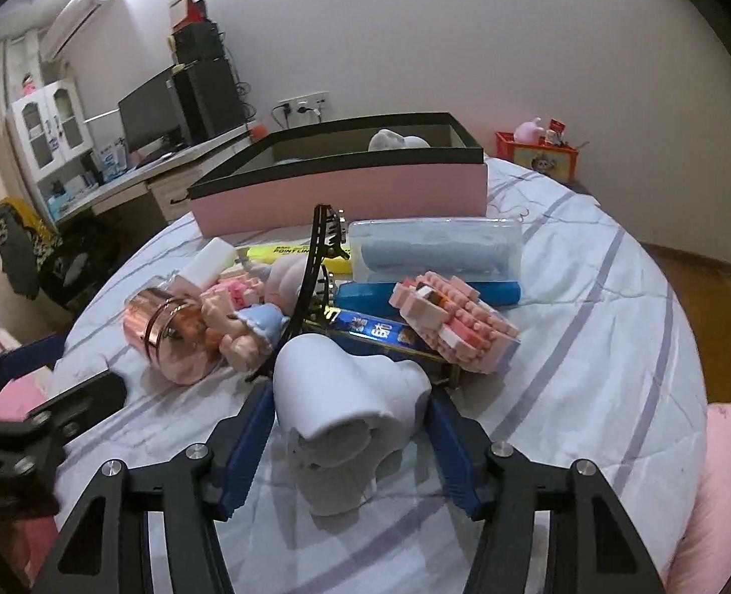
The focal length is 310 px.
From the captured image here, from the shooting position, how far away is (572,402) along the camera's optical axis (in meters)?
0.108

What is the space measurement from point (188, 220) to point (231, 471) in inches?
14.41

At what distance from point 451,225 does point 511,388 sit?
0.094 m

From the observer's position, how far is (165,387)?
14.4 centimetres

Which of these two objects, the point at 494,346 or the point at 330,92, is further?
the point at 330,92

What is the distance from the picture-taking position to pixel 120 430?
4.78 inches

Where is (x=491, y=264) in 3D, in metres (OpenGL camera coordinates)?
(0.071, 0.019, -0.164)

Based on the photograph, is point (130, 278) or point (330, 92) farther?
point (330, 92)

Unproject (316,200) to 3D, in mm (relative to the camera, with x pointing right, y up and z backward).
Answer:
(-41, 83, -254)

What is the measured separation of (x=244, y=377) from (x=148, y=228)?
8.093ft

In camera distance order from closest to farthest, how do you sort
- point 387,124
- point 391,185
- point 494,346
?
1. point 494,346
2. point 391,185
3. point 387,124

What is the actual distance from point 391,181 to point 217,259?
144 mm

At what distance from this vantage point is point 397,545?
7.9 cm

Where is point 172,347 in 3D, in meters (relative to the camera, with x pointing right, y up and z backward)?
(-0.096, -0.024, -0.132)

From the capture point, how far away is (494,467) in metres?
0.068

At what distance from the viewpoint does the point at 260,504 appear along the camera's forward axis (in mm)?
95

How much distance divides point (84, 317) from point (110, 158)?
7.047ft

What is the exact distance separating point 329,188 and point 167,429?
0.212 meters

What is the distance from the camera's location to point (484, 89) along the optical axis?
1032 mm

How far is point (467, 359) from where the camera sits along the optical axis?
4.17 inches

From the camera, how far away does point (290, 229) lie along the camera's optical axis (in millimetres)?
267

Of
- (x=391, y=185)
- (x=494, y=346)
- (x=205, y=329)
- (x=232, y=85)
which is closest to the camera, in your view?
(x=494, y=346)

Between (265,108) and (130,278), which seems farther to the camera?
(265,108)
